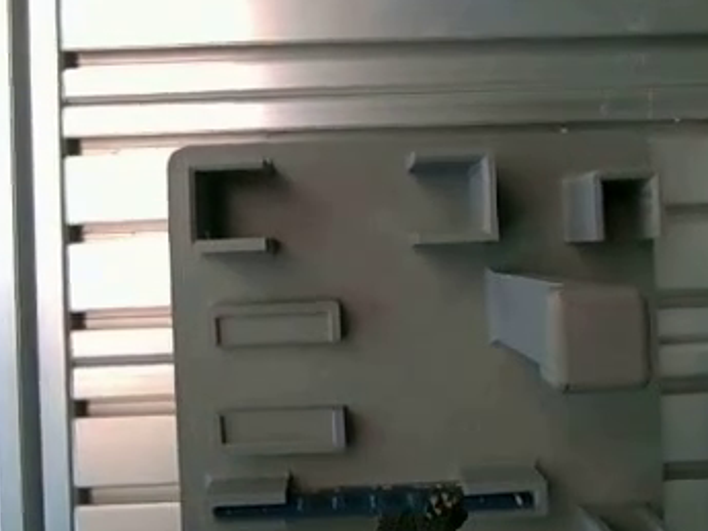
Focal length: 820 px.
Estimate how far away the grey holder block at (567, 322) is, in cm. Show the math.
Real size ≈ 2.9 cm
Endpoints: (560, 388), (572, 284)
Size in the image = √((572 − 560)² + (388 − 284)²) = 105 px
Depth = focal length × real size ÷ size in the image = 820 × 2.9 ÷ 105 = 22.6 cm
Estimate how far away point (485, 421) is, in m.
0.36
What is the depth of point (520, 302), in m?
0.29
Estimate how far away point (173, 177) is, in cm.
36.5
